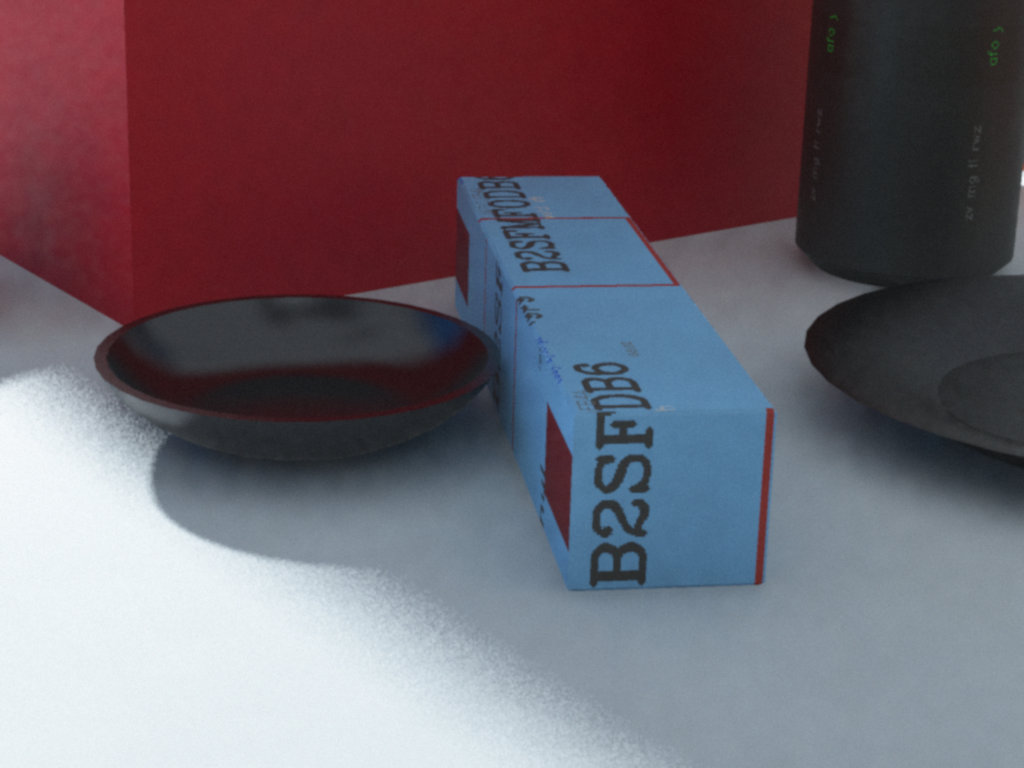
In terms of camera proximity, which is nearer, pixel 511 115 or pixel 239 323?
pixel 239 323

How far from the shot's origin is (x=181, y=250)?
1.952ft

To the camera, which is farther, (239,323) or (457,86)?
(457,86)

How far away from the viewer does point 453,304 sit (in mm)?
627

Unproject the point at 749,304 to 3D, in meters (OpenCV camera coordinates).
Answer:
(0.070, -0.024, 0.635)

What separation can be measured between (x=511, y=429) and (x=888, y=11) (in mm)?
196

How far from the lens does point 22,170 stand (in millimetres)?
637

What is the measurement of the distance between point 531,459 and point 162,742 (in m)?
0.13

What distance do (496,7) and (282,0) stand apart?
0.07m

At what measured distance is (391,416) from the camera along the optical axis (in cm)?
48.1

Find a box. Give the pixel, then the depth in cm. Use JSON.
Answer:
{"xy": [613, 390], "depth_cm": 44.0}

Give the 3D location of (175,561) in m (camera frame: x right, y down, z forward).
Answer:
(-0.070, 0.037, 0.448)

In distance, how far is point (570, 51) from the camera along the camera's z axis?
0.66 metres

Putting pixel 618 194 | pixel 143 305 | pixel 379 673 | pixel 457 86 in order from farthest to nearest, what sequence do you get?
pixel 618 194
pixel 457 86
pixel 143 305
pixel 379 673

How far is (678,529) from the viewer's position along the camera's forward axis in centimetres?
43.7

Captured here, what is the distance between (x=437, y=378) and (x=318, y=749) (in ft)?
0.58

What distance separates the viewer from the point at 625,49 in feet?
2.19

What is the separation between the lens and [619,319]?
0.49 metres
